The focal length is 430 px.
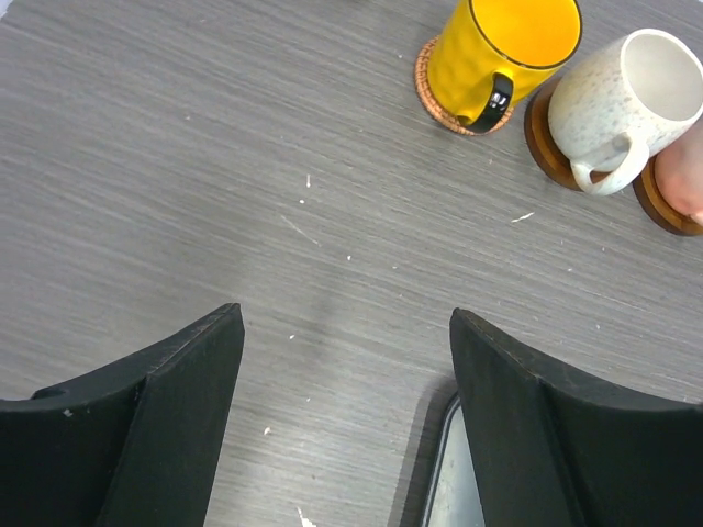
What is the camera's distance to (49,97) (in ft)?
0.983

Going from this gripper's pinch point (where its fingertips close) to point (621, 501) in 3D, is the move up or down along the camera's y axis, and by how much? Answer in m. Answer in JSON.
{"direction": "down", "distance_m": 0.017}

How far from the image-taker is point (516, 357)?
3.81 inches

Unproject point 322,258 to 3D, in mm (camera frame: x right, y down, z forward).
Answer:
(-22, -5, 323)

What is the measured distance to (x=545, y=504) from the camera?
0.079m

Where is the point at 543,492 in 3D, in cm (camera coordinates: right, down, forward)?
(3.5, 4.2, 7.8)

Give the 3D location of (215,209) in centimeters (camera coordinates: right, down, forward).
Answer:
(-9.9, -4.1, 31.2)

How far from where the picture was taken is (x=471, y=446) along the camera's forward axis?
123 millimetres

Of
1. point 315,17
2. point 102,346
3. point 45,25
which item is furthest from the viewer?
point 315,17

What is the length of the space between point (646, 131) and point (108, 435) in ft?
1.191

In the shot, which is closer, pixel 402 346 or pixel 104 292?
pixel 104 292

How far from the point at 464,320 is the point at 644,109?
0.878ft

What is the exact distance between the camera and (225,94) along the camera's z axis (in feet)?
1.082

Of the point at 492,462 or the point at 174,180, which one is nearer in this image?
the point at 492,462

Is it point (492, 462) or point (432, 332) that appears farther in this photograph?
point (432, 332)

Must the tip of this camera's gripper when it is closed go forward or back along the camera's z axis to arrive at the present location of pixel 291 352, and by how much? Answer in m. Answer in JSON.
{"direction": "forward", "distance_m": 0.156}

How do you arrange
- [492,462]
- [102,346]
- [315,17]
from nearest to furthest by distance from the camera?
[492,462] < [102,346] < [315,17]

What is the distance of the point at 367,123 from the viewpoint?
353mm

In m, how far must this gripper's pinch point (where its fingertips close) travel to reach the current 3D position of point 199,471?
0.066

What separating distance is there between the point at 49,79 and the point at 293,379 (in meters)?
0.274

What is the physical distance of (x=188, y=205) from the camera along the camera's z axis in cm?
30.8

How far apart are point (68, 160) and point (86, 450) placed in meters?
0.299

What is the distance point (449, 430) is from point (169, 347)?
0.869 ft

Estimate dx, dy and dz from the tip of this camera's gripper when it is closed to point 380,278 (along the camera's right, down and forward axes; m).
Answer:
(0.024, -0.007, 0.181)

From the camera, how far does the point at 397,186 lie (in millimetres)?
348

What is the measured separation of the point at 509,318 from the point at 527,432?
0.280 meters

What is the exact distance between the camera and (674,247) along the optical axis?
0.402 metres
